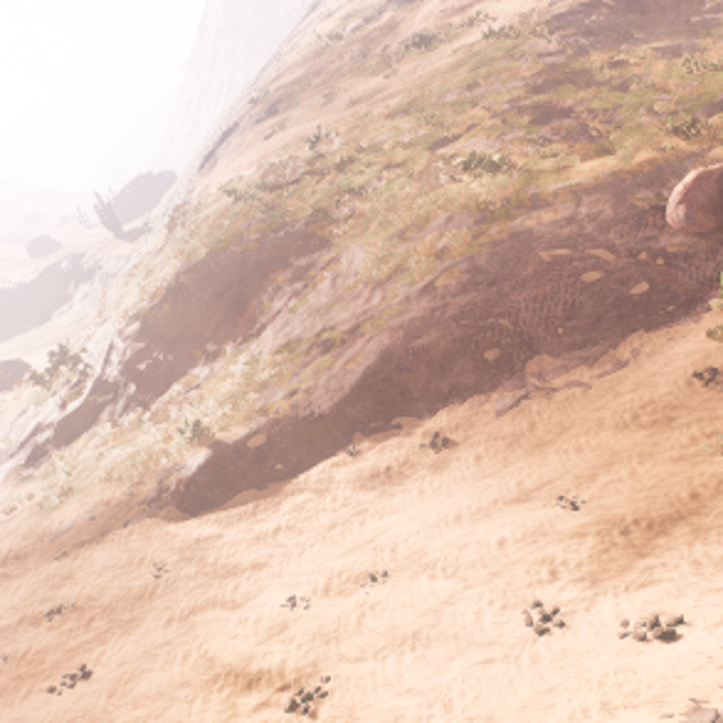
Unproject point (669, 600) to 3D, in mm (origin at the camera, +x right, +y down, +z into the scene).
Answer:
(4158, 3306, 10908)

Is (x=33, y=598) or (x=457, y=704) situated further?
(x=33, y=598)

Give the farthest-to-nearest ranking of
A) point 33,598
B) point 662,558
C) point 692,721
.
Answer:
point 33,598, point 662,558, point 692,721

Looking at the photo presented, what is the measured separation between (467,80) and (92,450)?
59.4 feet

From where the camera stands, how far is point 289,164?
27296mm

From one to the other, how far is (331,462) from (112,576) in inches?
218

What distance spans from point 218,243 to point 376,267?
5966 millimetres

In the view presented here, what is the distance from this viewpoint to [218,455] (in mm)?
18745

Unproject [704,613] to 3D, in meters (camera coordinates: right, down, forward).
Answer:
(4.38, 3.29, 10.35)

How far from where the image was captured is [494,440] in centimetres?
1683

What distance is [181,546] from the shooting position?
54.9 ft

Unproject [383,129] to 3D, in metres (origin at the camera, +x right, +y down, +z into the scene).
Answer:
(0.60, -7.72, 28.13)

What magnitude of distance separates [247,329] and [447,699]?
13895mm

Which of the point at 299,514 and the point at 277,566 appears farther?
the point at 299,514

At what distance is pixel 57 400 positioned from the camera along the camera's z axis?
23.4 m

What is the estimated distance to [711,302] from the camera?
1836 cm

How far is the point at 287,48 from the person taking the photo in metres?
58.9

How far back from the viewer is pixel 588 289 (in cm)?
1927

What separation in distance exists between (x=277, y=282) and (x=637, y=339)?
9.84 meters

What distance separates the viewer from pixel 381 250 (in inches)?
867

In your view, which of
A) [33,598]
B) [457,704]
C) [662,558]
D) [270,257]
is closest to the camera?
[457,704]

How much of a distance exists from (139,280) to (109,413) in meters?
5.52

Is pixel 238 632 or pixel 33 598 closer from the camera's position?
pixel 238 632
